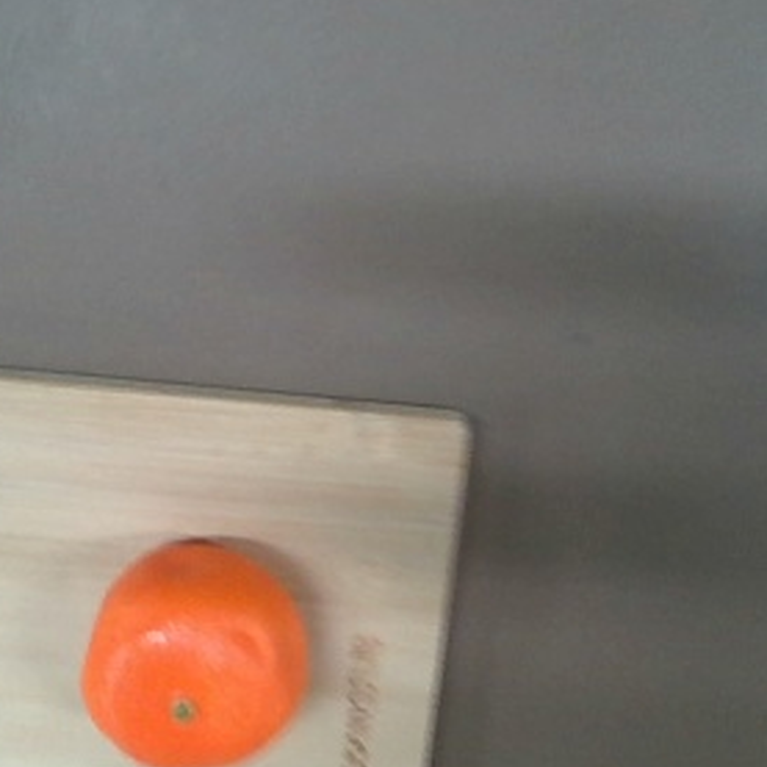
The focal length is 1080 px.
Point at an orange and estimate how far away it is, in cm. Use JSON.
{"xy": [192, 677], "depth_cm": 33.4}
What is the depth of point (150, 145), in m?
0.356
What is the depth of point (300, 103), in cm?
35.1
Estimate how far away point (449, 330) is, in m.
0.371
